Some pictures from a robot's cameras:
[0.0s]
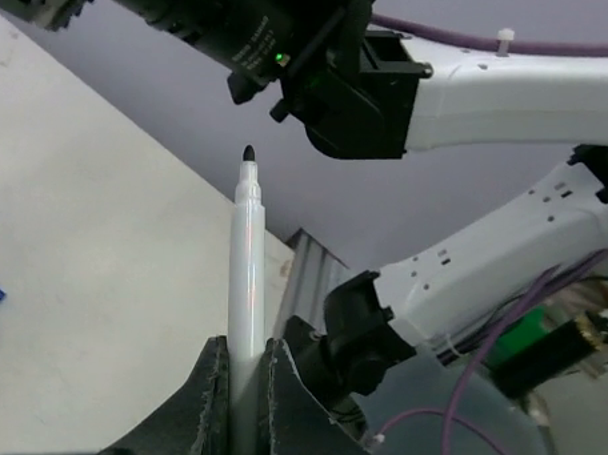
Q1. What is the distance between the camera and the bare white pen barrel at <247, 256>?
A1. 142 mm

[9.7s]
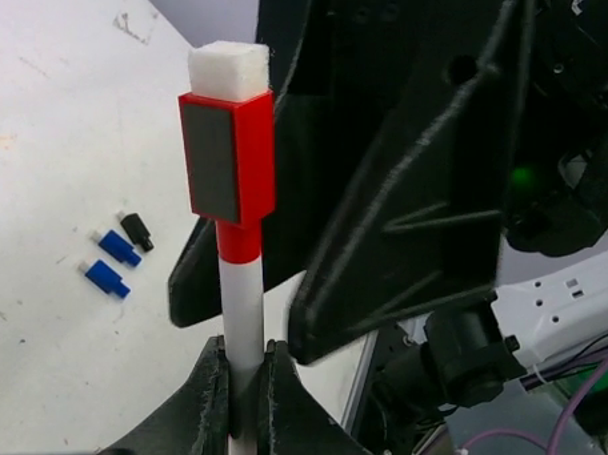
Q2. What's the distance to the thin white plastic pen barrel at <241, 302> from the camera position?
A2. 112 mm

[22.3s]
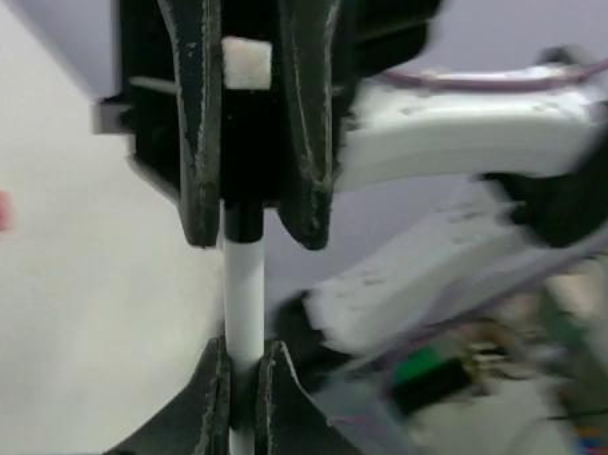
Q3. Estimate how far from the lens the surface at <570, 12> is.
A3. 643 mm

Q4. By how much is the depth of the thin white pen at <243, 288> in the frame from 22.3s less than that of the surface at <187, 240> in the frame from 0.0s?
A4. 478 mm

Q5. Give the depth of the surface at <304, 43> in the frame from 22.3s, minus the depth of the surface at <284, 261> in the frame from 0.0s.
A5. -608 mm

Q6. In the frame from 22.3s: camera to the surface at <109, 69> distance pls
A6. 702 mm

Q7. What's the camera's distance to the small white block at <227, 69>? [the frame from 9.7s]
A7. 89 mm

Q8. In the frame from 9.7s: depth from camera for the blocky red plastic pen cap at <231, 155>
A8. 94 mm

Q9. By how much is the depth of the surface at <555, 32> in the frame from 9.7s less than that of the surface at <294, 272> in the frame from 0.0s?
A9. 510 mm

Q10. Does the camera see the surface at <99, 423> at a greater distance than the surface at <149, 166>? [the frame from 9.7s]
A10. No

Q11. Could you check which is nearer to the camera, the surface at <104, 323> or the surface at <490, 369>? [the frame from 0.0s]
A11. The surface at <104, 323>

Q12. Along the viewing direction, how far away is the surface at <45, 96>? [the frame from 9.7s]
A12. 451 mm

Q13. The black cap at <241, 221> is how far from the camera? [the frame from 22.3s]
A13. 104 mm

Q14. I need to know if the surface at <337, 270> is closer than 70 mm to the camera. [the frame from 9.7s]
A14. No

